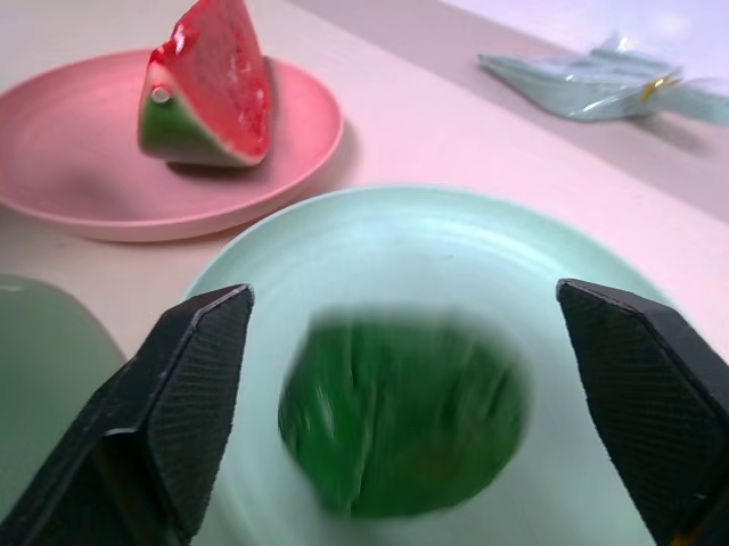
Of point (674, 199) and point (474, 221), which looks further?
point (674, 199)

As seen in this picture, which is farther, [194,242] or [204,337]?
[194,242]

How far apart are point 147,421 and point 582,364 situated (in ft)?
0.268

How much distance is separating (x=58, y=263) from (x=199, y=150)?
0.276 ft

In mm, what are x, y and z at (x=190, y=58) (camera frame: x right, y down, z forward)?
(-81, -104, 216)

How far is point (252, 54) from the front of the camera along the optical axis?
27.7 centimetres

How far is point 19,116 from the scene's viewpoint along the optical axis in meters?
0.264

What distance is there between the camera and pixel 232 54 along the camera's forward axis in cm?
25.7

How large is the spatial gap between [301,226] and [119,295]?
3.26 inches

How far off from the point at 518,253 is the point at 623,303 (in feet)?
0.494

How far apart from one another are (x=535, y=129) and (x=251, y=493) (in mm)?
332

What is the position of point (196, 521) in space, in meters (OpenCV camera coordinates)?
(-0.025, 0.039, 0.069)

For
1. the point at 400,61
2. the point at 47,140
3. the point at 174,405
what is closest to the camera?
the point at 174,405

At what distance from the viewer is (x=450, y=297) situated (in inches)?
8.09

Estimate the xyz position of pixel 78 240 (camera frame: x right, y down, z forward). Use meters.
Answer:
(-0.131, -0.015, 0.209)

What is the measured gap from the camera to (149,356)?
2.62 inches

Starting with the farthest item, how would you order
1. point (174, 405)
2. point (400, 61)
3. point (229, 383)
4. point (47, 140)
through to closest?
point (400, 61) → point (47, 140) → point (229, 383) → point (174, 405)

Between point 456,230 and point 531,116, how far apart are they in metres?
0.200

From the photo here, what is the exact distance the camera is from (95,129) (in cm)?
27.8

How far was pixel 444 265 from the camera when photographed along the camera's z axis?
222 mm

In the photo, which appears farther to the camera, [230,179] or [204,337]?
[230,179]

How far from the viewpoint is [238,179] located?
0.254 m

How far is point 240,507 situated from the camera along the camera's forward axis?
0.129 m
